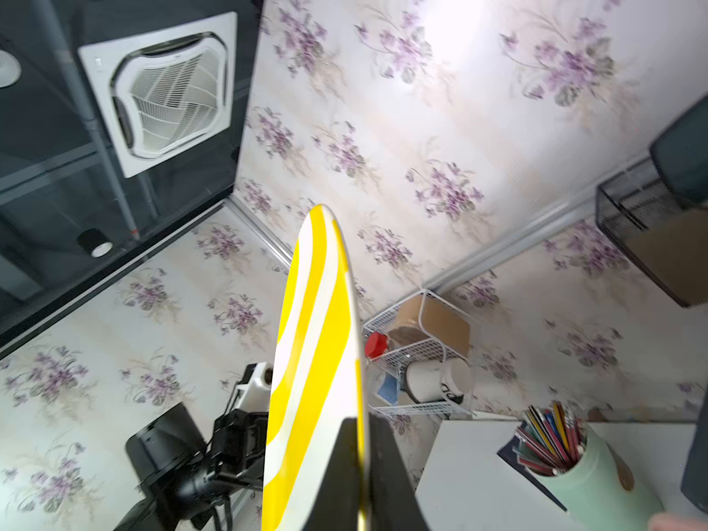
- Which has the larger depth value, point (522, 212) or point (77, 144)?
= point (77, 144)
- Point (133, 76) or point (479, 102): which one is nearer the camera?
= point (479, 102)
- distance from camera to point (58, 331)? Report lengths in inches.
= 25.6
